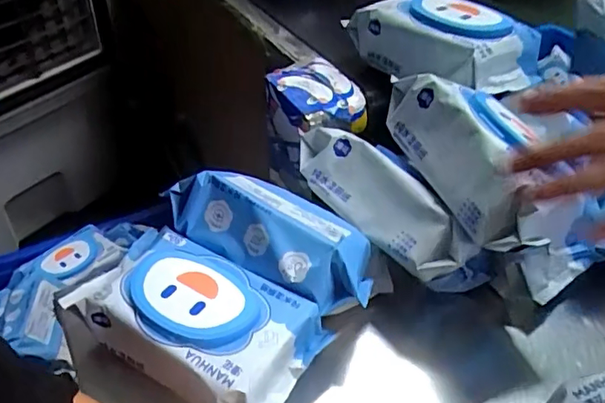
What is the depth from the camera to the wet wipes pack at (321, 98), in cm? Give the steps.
Edge pixels: (268, 99), (366, 99)
Actual span parallel to the image plane ≈ 10.9 cm
Apparent span = 366 - 268 = 98 px
Focal length ≈ 530 px
Distance = focal length · actual span / apparent span = 530 · 10.9 / 98 = 58.9 cm
